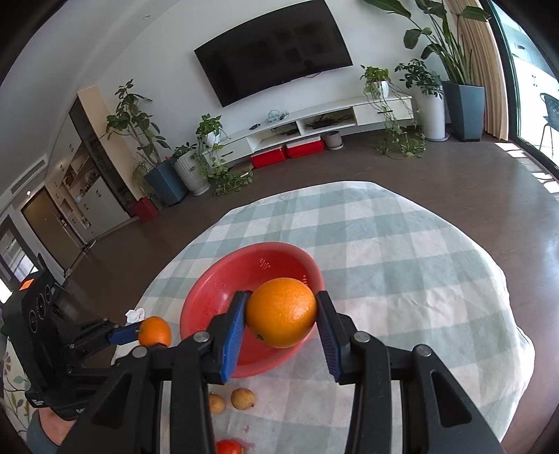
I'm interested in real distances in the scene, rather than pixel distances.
### From pixel (401, 166), how far is pixel (175, 359)?
My estimate is 1.634 meters.

### From pixel (298, 320), how far is pixel (430, 162)?
My estimate is 1.687 meters.

### From pixel (216, 212), how far is pixel (307, 283)?
My estimate is 1.686 meters.

### Pixel (175, 359) or pixel (298, 320): which one is nearer the camera?
Looks like pixel (175, 359).

### For this image, is the camera closer to pixel (430, 162) or not, when compared with pixel (307, 283)? True or false?
False.

### pixel (216, 212) further than 4 meters from cam
True or false?
False.

